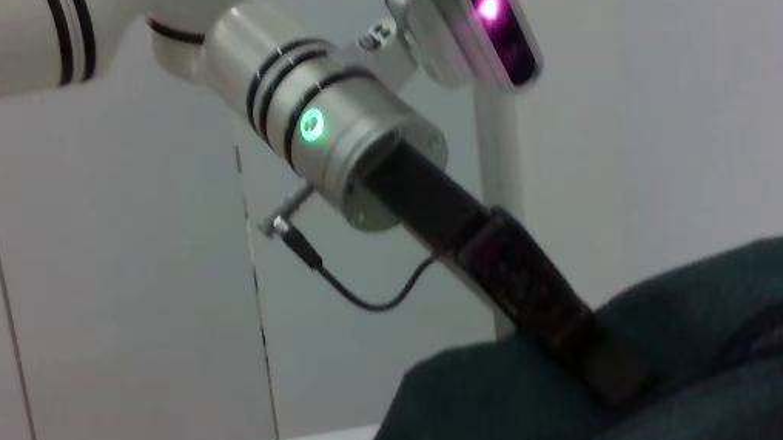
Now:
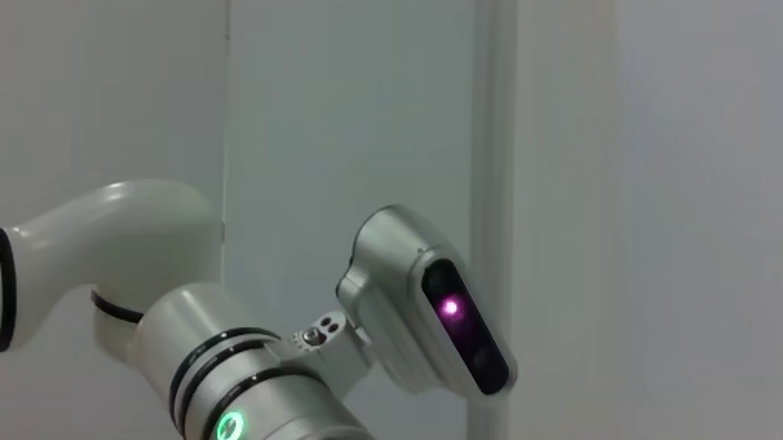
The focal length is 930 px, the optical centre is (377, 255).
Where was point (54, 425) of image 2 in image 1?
[89, 211]
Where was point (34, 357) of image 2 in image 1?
[57, 149]
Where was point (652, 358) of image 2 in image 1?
[651, 49]
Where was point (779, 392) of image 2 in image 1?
[771, 49]
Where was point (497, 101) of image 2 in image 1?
out of view
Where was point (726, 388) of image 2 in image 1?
[722, 58]
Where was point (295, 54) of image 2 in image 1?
out of view
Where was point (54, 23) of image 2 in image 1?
out of view
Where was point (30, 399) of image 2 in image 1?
[61, 189]
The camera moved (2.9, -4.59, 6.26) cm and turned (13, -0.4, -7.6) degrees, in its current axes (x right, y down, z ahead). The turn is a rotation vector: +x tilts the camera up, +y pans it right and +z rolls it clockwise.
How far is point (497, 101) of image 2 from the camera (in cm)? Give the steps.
In image 1: out of view, so can't triangulate
Estimated depth ≈ 125.4 cm
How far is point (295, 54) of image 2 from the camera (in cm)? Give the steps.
In image 1: out of view, so can't triangulate
Estimated depth ≈ 128.9 cm
